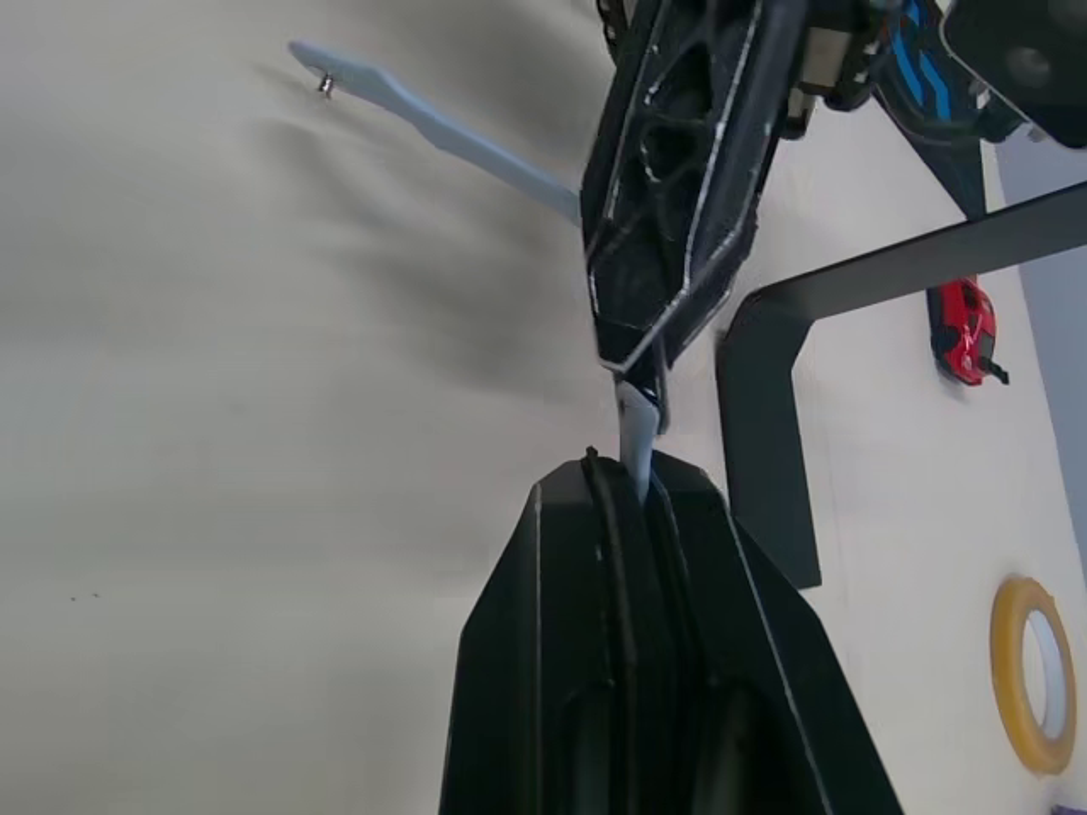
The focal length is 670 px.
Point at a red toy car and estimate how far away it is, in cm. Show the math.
Location: (960, 309)
Opposite edges: (931, 343), (994, 330)
Apparent size = sqrt((994 - 931)^2 + (343 - 330)^2) = 64 px
Real size: about 4.2 cm
Distance from the camera = focal length * real size / apparent size = 670 * 4.2 / 64 = 44.0 cm
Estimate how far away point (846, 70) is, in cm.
11.9
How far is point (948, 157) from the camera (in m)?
0.54
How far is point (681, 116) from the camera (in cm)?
8.7
